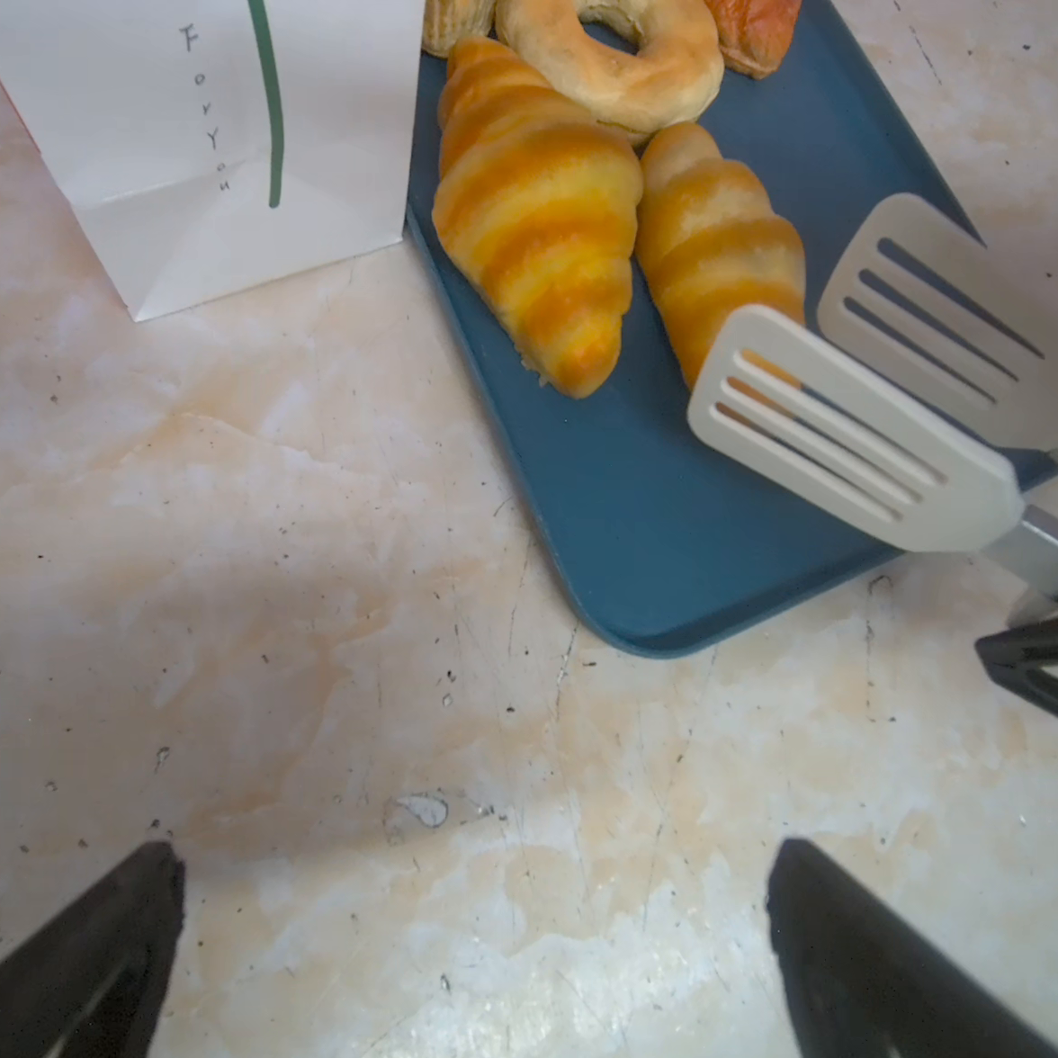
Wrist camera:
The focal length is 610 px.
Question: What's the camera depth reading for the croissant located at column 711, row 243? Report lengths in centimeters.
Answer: 23.5 cm

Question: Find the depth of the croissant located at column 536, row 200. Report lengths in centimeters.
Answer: 21.4 cm

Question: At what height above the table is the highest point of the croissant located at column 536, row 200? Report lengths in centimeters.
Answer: 5.6 cm

